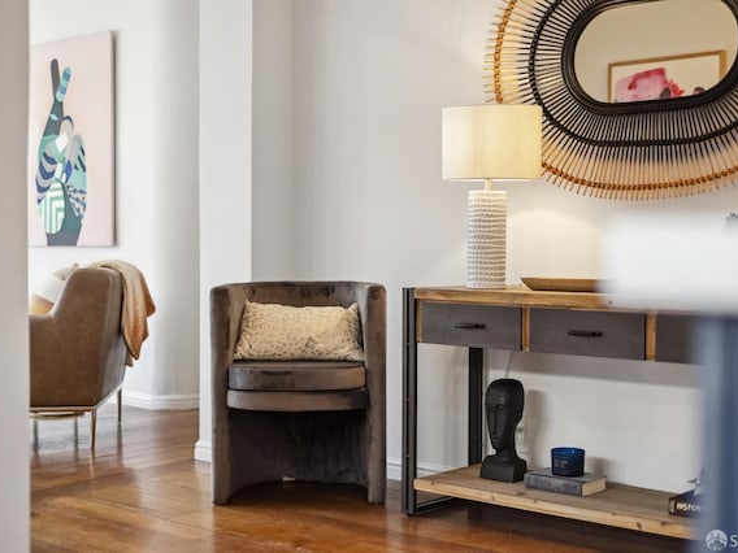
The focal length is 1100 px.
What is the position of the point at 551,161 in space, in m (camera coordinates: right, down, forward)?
(0.63, -0.39, 3.75)

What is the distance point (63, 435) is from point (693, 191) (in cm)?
332

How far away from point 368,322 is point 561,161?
33.9 inches

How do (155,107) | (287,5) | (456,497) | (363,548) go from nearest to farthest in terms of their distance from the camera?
(363,548)
(456,497)
(287,5)
(155,107)

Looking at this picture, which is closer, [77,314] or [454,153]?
[454,153]

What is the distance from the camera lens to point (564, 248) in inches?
148

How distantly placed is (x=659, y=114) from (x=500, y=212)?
0.59m

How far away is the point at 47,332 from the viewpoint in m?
4.84

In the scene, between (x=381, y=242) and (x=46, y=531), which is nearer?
(x=46, y=531)

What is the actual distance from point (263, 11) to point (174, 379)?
2562 millimetres

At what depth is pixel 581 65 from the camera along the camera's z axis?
366 cm

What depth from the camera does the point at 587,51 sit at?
3.64m

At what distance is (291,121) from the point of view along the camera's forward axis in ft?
15.3

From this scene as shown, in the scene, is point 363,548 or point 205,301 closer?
point 363,548

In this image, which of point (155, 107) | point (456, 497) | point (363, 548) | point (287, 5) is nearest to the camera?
point (363, 548)

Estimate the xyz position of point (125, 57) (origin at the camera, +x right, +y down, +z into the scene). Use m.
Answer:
(-1.44, -1.30, 6.50)

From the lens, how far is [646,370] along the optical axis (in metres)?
3.56

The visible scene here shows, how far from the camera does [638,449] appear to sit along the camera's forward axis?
11.7ft

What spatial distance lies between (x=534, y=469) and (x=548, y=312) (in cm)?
80

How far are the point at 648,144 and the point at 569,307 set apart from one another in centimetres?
67

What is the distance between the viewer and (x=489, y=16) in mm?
3952

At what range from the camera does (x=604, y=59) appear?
11.8ft

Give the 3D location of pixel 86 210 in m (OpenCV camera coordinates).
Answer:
(-1.73, -0.40, 6.71)
